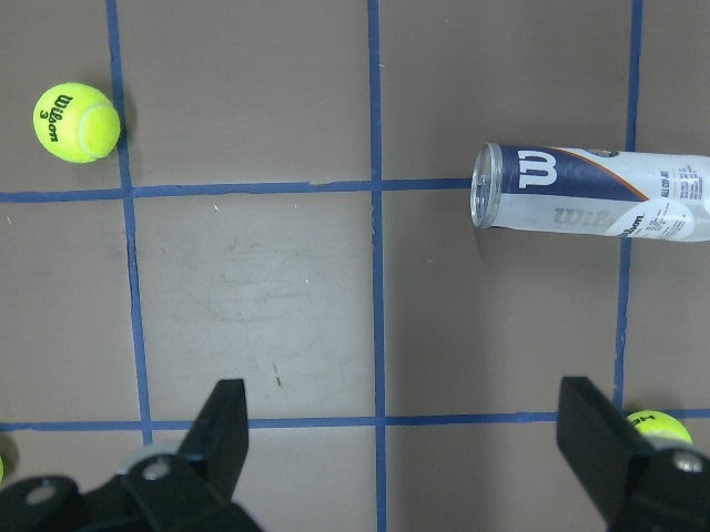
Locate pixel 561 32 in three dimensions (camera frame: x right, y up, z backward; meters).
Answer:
(0.178, 0.209, -0.467)

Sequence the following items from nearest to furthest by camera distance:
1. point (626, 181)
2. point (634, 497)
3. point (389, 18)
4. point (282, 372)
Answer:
1. point (634, 497)
2. point (626, 181)
3. point (389, 18)
4. point (282, 372)

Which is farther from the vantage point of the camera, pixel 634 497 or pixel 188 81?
pixel 188 81

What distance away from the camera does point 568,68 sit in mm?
471

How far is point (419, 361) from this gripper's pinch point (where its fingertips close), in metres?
0.36

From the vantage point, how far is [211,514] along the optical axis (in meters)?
0.08

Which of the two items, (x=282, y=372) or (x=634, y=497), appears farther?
(x=282, y=372)

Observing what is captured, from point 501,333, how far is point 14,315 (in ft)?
1.56

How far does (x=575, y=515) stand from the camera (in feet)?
1.75

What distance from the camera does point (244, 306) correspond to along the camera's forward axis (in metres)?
0.50

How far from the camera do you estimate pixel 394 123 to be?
18.85 inches

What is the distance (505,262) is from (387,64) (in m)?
0.21

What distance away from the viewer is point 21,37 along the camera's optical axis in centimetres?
46.9

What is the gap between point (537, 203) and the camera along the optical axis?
0.42 metres

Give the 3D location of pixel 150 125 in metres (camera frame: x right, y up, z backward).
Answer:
(-0.198, 0.128, -0.480)

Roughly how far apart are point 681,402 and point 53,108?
63.5cm

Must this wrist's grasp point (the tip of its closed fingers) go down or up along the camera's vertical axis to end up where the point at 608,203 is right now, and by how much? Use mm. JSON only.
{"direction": "up", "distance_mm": 88}

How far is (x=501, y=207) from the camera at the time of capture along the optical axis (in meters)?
0.42

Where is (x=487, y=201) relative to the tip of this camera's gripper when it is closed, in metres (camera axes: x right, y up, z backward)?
(0.098, 0.095, -0.303)

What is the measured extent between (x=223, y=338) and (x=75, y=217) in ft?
0.59

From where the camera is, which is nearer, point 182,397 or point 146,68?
point 146,68

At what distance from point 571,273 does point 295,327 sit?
0.891 ft

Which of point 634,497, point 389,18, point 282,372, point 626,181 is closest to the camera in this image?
point 634,497

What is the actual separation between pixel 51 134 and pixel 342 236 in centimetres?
25.8

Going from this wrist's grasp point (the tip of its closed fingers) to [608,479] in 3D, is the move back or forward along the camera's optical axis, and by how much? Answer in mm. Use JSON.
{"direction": "back", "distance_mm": 46}

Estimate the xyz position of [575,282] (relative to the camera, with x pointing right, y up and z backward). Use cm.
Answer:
(20.3, -1.7, -49.9)

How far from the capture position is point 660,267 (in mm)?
497
